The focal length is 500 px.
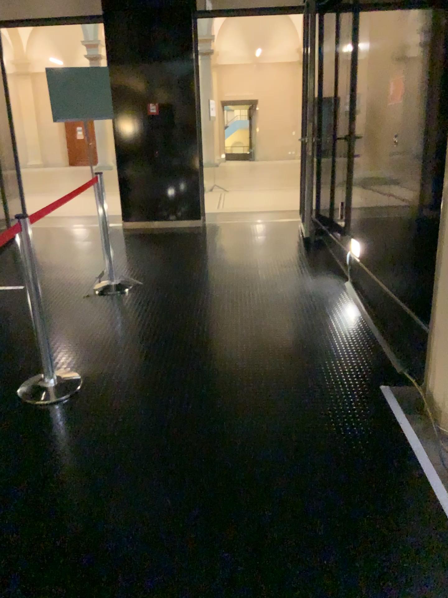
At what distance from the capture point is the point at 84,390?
2.93 meters

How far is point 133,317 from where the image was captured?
3.93 m

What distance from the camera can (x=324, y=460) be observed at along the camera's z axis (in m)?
2.26

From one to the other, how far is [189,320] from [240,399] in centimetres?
119

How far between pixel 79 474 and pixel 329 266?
3349mm

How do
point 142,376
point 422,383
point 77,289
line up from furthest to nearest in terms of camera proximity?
point 77,289 > point 142,376 > point 422,383

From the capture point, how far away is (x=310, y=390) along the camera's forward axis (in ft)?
9.23

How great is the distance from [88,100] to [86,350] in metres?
2.03

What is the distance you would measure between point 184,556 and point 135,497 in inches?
14.6

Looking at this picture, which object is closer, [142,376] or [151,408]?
[151,408]

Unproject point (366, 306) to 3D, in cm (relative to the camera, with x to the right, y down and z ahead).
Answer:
(111, 11, 389)

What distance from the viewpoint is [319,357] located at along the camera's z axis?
10.4ft

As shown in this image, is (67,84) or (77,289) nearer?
(67,84)

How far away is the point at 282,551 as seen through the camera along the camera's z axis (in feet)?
5.95

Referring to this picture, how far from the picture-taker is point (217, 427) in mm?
2525

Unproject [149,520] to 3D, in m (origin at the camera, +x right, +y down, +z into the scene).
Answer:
(-0.29, 0.90, 1.96)

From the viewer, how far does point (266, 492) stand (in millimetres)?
2088

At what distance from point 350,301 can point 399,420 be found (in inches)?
67.3

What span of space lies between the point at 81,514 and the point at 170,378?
107 centimetres

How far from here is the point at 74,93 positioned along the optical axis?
398 cm

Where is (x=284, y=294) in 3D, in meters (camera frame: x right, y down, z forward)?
(0.53, 0.02, 4.27)

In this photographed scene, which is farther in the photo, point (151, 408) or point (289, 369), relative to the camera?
point (289, 369)

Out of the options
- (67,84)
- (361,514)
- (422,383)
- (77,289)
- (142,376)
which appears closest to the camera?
(361,514)
